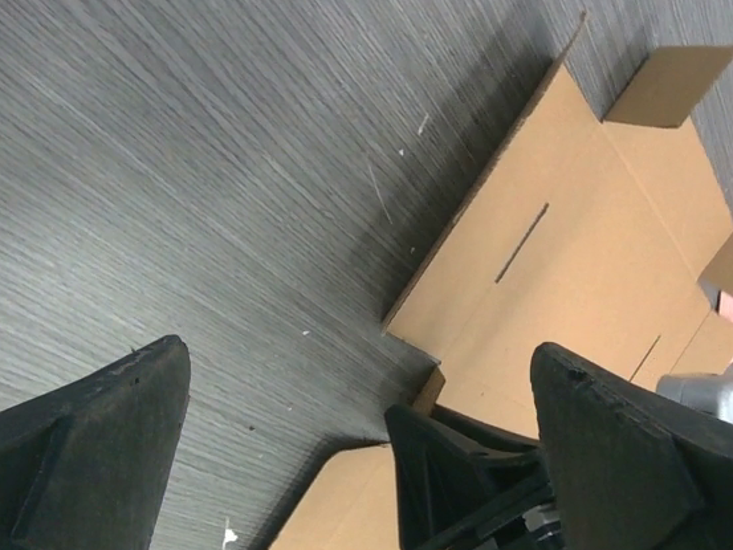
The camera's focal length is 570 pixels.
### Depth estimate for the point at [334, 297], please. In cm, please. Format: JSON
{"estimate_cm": 29.4}

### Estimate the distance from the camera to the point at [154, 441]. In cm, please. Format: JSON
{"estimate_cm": 12.1}

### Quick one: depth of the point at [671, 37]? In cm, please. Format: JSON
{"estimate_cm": 36.8}

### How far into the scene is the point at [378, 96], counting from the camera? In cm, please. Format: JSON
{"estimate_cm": 26.2}

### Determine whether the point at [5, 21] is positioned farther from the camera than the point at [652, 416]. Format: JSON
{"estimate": true}

